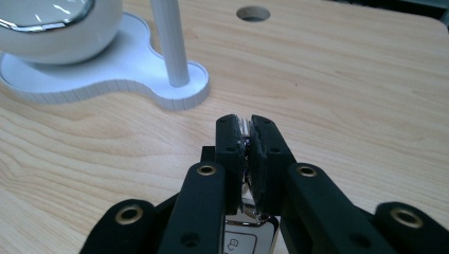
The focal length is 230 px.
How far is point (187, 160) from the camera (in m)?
0.187
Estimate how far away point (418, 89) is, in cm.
23.4
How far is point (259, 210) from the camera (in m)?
0.084
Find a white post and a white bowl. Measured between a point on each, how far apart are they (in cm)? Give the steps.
White post: pixel (172, 15), depth ≈ 17.5 cm
White bowl: pixel (56, 32), depth ≈ 19.2 cm
Offset in the image plane ≈ 10.1 cm
Depth offset = 19.2 − 17.5 = 1.7 cm
Straight-line distance = √(offset in the image plane² + depth offset²) = √(10.1² + 1.7²) = 10.2 cm
